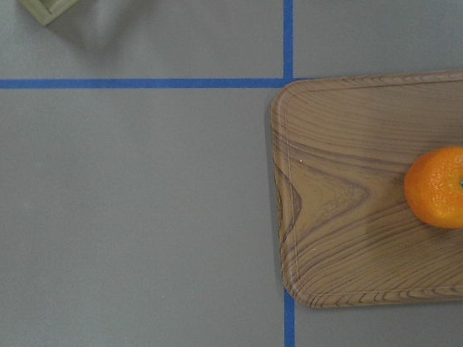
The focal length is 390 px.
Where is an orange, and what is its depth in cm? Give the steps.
Pixel: (453, 183)
Opposite edges: (452, 147), (452, 228)
Span in the image = 228 - 147 = 81 px
True span: about 6.8 cm
Distance from the camera = focal length * true span / span in the image = 390 * 6.8 / 81 = 32.7 cm
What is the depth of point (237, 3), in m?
0.407
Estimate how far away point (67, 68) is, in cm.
40.6
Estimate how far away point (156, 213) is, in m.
0.385
